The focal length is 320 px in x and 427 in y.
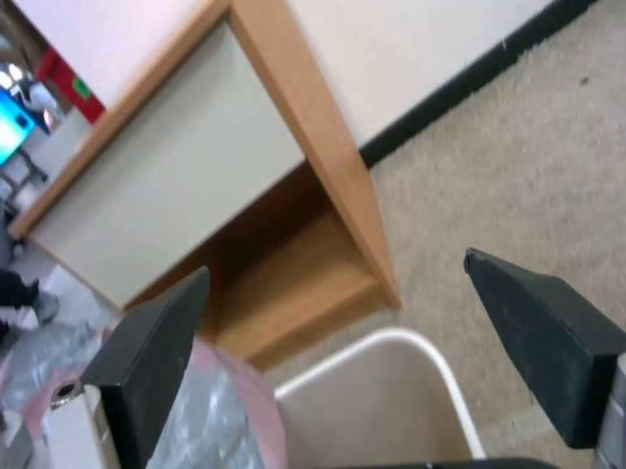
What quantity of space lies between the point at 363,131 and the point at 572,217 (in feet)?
1.48

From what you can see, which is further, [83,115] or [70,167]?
[83,115]

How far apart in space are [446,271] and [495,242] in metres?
0.09

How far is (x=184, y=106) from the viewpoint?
1.223 feet

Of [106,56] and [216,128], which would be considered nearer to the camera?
[216,128]

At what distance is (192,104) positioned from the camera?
1.224ft

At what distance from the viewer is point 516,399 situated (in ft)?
1.33

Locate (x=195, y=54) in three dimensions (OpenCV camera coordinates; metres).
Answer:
(-0.126, -0.148, 0.341)

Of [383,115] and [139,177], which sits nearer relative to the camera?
[139,177]

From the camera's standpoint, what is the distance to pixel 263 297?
0.68 metres

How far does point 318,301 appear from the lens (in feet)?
1.93

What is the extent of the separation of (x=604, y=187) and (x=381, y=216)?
1.229 ft

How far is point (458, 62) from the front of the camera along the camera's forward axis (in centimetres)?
73.0

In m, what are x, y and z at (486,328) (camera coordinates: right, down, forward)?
(0.261, 0.105, 0.473)

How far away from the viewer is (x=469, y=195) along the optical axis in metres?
0.61

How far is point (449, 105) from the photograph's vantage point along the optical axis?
2.506ft

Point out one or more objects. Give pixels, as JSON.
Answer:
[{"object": "bag", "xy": [214, 411]}]

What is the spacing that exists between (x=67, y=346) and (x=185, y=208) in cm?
74.2
